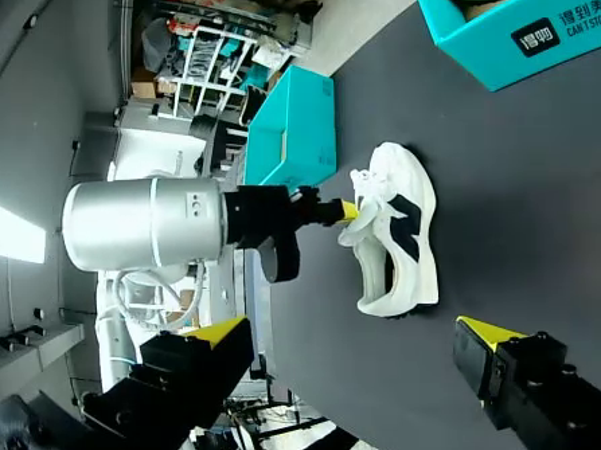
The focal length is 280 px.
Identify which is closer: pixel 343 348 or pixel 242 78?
pixel 343 348

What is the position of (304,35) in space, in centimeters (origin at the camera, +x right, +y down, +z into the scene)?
(-5.6, -228.3, 288.1)

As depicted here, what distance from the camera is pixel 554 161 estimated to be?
231mm

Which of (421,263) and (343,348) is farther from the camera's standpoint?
(343,348)

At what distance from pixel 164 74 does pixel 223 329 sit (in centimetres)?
432.1

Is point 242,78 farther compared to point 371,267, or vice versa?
point 242,78

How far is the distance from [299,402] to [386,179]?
205.6 cm

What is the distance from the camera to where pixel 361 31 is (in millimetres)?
1968

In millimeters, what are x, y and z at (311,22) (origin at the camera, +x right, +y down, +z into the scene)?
(10, -2601, 2969)

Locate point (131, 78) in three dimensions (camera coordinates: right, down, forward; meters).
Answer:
(-2.977, -2.348, 3.652)

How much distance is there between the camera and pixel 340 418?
59.9 cm

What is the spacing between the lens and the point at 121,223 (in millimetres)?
245

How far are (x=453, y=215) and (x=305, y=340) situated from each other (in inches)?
22.80

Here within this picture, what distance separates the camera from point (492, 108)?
311mm

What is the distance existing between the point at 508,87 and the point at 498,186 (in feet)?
0.491

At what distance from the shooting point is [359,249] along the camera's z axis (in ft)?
1.435

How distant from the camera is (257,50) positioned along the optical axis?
309.1 centimetres

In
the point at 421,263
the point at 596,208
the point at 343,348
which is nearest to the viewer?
the point at 596,208

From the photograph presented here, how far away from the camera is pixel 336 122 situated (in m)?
0.699

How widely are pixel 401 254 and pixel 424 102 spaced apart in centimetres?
28.0

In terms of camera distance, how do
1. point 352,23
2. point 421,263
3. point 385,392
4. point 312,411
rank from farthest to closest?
point 352,23 → point 312,411 → point 385,392 → point 421,263

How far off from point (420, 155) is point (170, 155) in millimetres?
5018

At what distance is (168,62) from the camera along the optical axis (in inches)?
121.32
